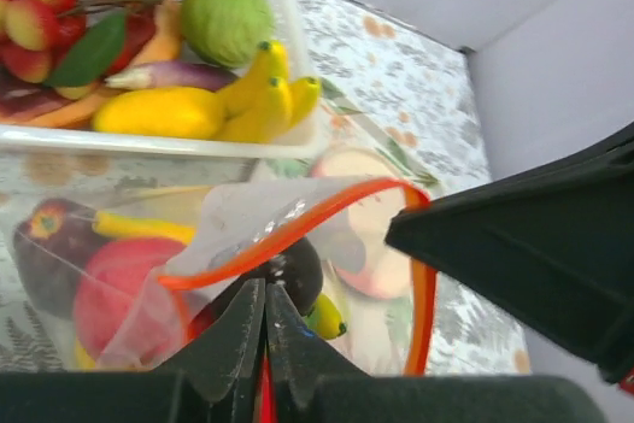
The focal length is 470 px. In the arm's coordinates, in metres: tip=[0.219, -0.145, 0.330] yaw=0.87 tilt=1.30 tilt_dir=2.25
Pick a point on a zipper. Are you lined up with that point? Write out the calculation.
Zipper: pixel (309, 218)
Going straight down, the gripper lands at: (55, 368)
Offset right in the picture ≈ 0.024 m
Offset up in the picture ≈ 0.035 m
Picture right, in the arm's axes = (cos(yaw), sin(yaw)) = (cos(0.87), sin(0.87)) = (0.645, 0.764)
Picture up, in the arm's axes = (-sin(yaw), cos(yaw)) = (-0.764, 0.645)
Move = offset right * picture right + offset up * picture up = 0.024 * (0.645, 0.764) + 0.035 * (-0.764, 0.645) = (-0.011, 0.041) m
New position = tip + move = (0.219, -0.145) + (-0.011, 0.041) = (0.208, -0.104) m
Distance to move = sqrt((-0.011)^2 + 0.041^2) = 0.042 m
Lined up (within 0.02 m)? 0.042 >= 0.02, so no
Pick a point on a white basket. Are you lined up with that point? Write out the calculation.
White basket: pixel (39, 142)
Going straight down, the gripper lands at: (55, 368)
Offset right in the picture ≈ -0.055 m
Offset up in the picture ≈ 0.143 m
Picture right, in the arm's axes = (cos(yaw), sin(yaw)) = (cos(0.87), sin(0.87)) = (0.645, 0.764)
Picture up, in the arm's axes = (-sin(yaw), cos(yaw)) = (-0.764, 0.645)
Move = offset right * picture right + offset up * picture up = -0.055 * (0.645, 0.764) + 0.143 * (-0.764, 0.645) = (-0.145, 0.050) m
New position = tip + move = (0.219, -0.145) + (-0.145, 0.050) = (0.074, -0.095) m
Distance to move = sqrt((-0.145)^2 + 0.050^2) = 0.153 m
Lined up (within 0.02 m)? 0.153 >= 0.02, so no
